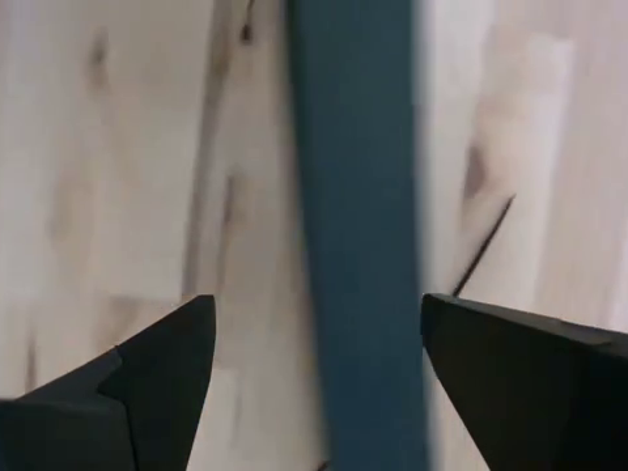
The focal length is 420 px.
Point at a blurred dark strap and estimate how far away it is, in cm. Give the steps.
Pixel: (361, 223)
Endpoints: (304, 237), (416, 233)
Apparent span = sqrt((416 - 304)^2 + (237 - 233)^2) = 112 px
Actual span ≈ 5.5 cm
Depth = focal length * actual span / apparent span = 420 * 5.5 / 112 = 20.6 cm
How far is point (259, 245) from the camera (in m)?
0.206
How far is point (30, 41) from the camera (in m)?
0.196
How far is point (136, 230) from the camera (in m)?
0.203
